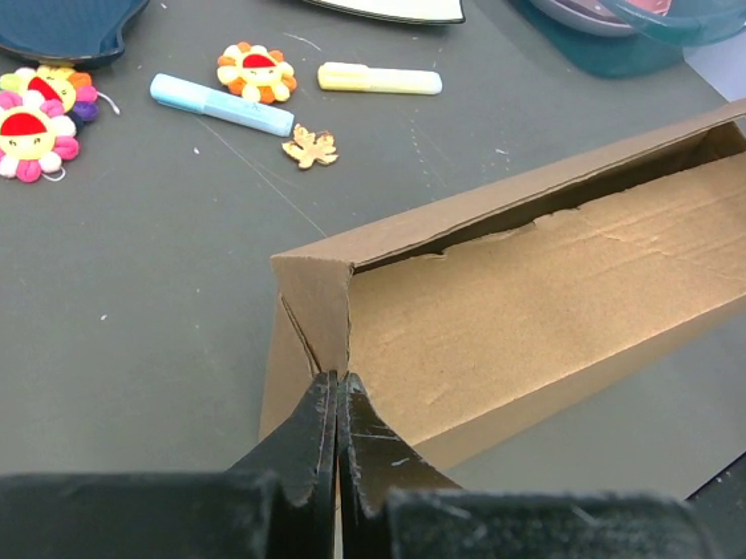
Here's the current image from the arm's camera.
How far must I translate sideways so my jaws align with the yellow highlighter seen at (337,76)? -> That's 2 mm left.
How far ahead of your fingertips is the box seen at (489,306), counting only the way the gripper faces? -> That'd be 36 mm.
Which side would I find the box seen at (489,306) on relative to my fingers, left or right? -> Looks like right.
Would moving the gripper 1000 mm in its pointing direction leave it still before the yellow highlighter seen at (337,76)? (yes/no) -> no
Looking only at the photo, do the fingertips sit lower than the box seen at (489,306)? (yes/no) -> Yes.
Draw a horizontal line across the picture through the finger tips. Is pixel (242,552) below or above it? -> In the picture, pixel (242,552) is below the finger tips.
